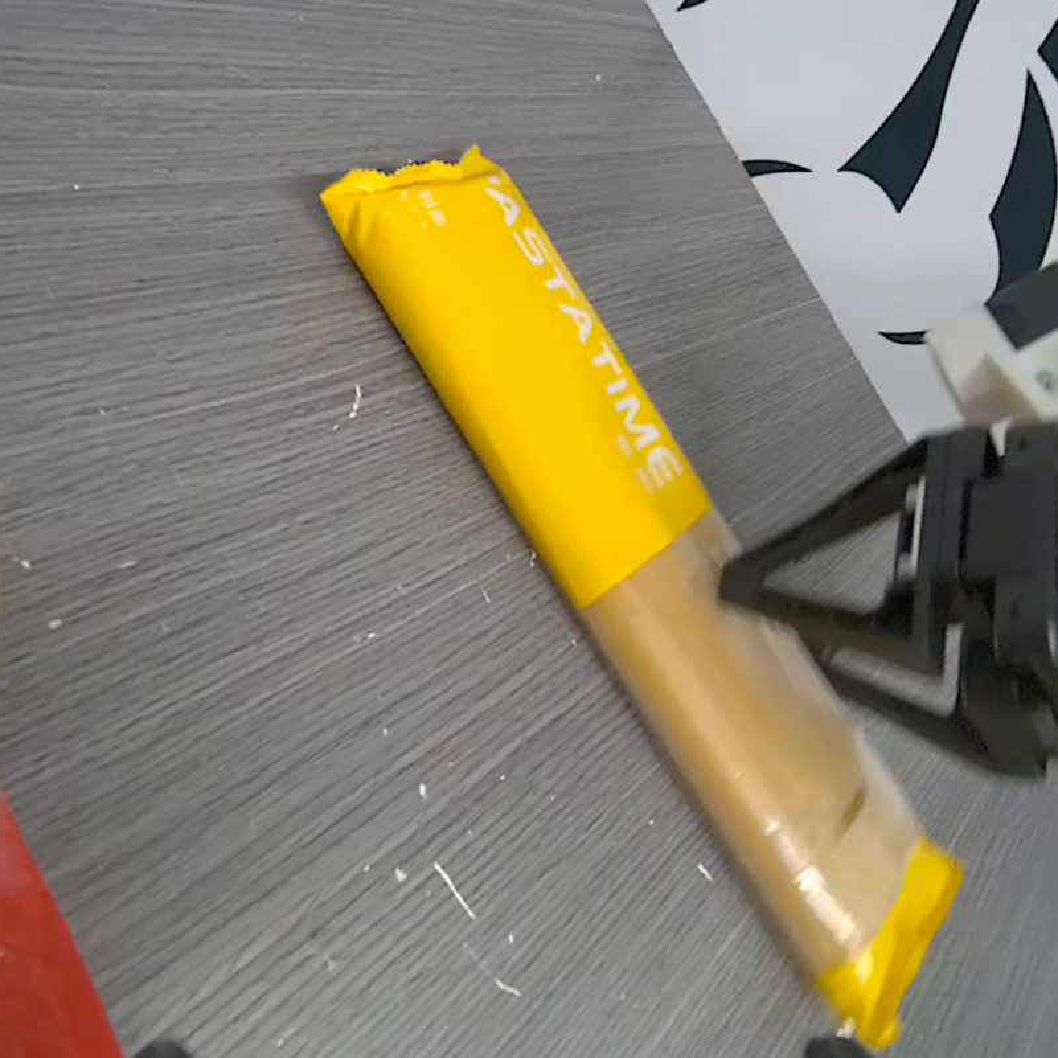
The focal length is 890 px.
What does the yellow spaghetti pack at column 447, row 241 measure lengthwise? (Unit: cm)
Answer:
29.3 cm
